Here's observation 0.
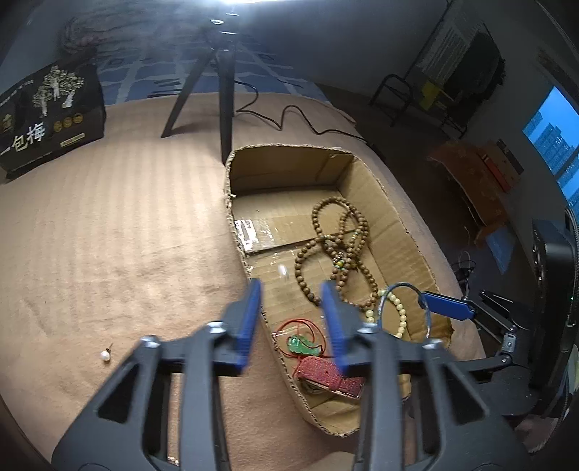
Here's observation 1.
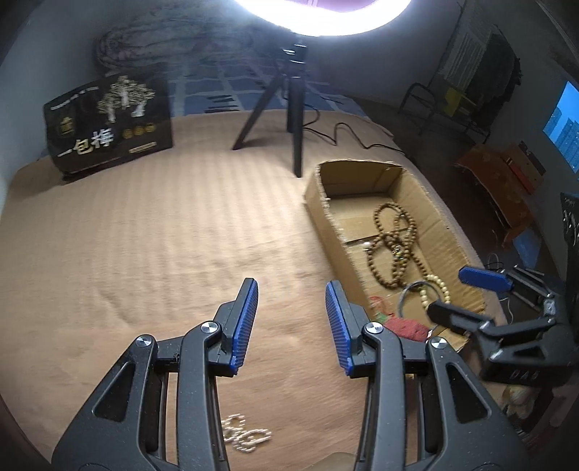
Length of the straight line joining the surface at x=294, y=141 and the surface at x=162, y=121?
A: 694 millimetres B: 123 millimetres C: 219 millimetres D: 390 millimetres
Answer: C
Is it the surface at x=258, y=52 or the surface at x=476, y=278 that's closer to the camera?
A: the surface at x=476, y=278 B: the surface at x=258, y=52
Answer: A
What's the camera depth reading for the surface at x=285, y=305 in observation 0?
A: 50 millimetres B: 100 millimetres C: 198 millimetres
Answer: C
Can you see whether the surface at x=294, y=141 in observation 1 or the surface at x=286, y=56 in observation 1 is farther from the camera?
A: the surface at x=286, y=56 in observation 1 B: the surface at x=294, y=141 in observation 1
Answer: B
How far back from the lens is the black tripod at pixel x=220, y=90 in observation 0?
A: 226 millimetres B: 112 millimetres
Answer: A
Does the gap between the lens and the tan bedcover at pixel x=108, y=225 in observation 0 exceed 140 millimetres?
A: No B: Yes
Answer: B
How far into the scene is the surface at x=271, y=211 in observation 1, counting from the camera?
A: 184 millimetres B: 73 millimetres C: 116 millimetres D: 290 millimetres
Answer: D
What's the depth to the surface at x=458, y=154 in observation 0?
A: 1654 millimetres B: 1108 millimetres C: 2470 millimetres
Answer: B
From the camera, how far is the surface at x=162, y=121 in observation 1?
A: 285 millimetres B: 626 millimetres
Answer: A
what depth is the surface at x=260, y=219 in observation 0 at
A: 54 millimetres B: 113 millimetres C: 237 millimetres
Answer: C
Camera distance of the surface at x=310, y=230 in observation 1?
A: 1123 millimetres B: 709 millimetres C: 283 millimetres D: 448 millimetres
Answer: C
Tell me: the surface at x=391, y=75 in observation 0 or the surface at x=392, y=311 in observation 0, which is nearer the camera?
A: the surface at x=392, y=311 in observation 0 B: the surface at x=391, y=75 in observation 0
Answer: A
